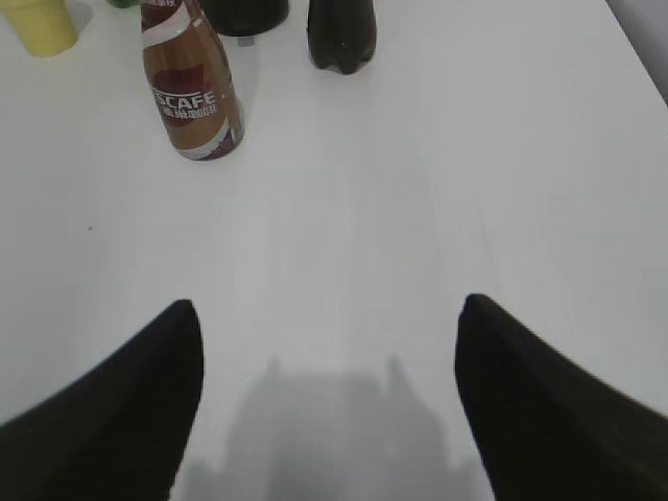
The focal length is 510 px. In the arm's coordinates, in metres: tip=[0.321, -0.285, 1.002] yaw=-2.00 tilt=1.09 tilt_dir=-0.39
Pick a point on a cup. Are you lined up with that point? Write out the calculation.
Cup: pixel (45, 30)
Where the gripper would land if lowered straight down: (353, 482)
Gap right in the image: about -0.246 m
Gap up in the image: about 0.355 m
Image right, in the arm's axes = (cos(yaw), sin(yaw)) = (cos(-2.00), sin(-2.00)) = (-0.416, -0.909)
Image up, in the arm's axes = (-sin(yaw), cos(yaw)) = (0.909, -0.416)
Move = gap right * image right + gap up * image up = -0.246 * (-0.416, -0.909) + 0.355 * (0.909, -0.416) = (0.425, 0.076) m
New position = tip + move = (0.321, -0.285) + (0.425, 0.076) = (0.746, -0.209) m
Distance to move = sqrt(0.425^2 + 0.076^2) = 0.432 m
Lined up (within 0.02 m)? 0.432 >= 0.02, so no
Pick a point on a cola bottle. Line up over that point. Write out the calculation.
Cola bottle: pixel (235, 18)
Where the gripper would land if lowered straight down: (353, 482)
Gap right in the image: about -0.088 m
Gap up in the image: about 0.372 m
Image right, in the arm's axes = (cos(yaw), sin(yaw)) = (cos(-2.00), sin(-2.00)) = (-0.416, -0.909)
Image up, in the arm's axes = (-sin(yaw), cos(yaw)) = (0.909, -0.416)
Move = gap right * image right + gap up * image up = -0.088 * (-0.416, -0.909) + 0.372 * (0.909, -0.416) = (0.375, -0.075) m
New position = tip + move = (0.321, -0.285) + (0.375, -0.075) = (0.696, -0.360) m
Distance to move = sqrt(0.375^2 + (-0.075)^2) = 0.382 m
Lined up before the move (within 0.02 m)? 0.382 >= 0.02, so no
